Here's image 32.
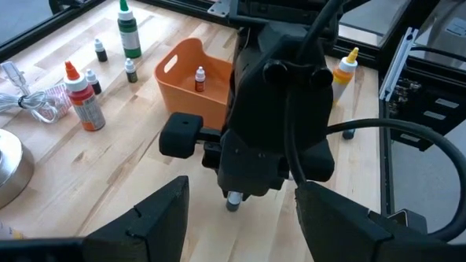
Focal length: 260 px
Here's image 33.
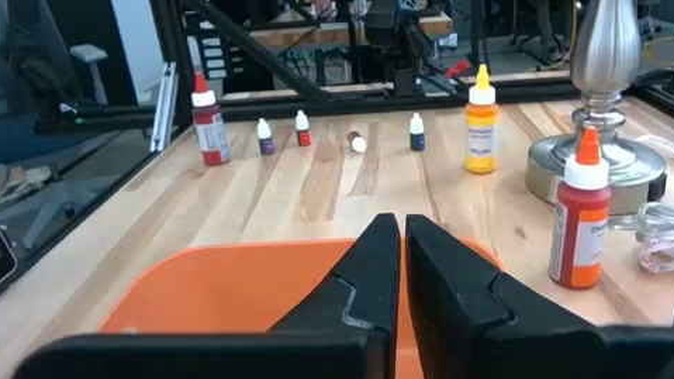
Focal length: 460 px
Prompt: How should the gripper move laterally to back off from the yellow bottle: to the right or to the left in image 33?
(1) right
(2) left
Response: 2

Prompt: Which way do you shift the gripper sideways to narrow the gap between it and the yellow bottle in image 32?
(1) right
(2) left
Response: 1

